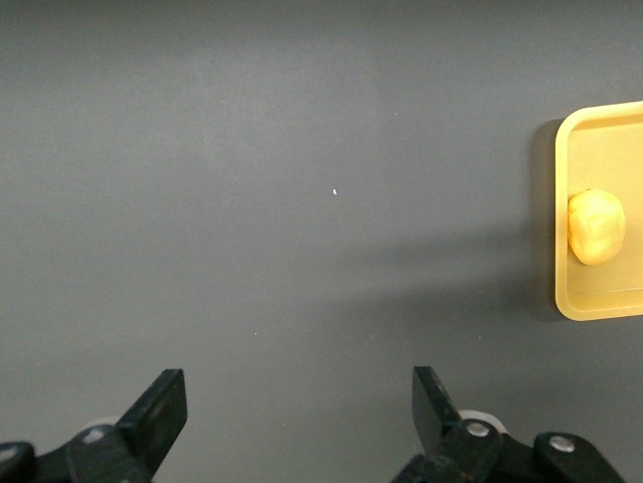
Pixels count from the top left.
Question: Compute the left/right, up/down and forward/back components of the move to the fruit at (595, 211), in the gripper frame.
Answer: right: 0.328 m, up: 0.076 m and forward: 0.298 m

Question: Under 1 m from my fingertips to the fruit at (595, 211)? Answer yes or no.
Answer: yes

